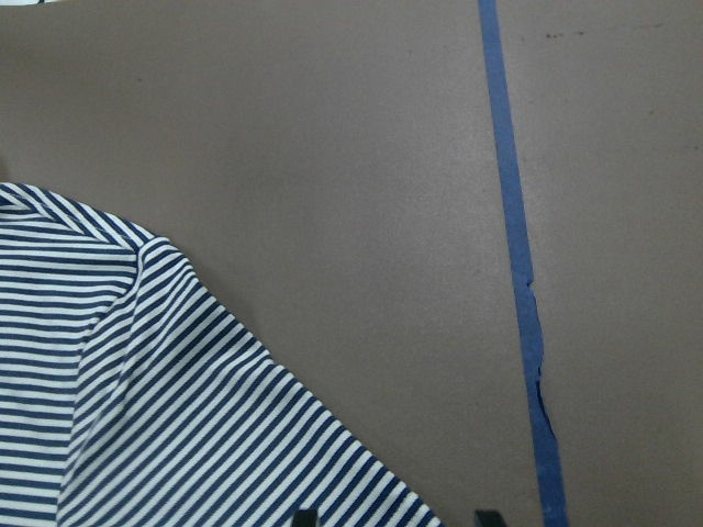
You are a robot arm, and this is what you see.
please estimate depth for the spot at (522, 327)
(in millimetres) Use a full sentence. The spot at (522, 327) appears at a camera distance of 234 mm.
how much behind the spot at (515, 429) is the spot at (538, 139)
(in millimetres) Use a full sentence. The spot at (538, 139) is farther from the camera than the spot at (515, 429) by 48 mm.
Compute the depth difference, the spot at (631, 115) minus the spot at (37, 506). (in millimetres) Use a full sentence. The range offset of the spot at (631, 115) beyond the spot at (37, 506) is 39 mm.
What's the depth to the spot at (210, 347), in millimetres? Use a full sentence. Relative to the camera, the spot at (210, 347) sits at a depth of 246 mm.
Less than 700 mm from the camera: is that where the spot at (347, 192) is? Yes.
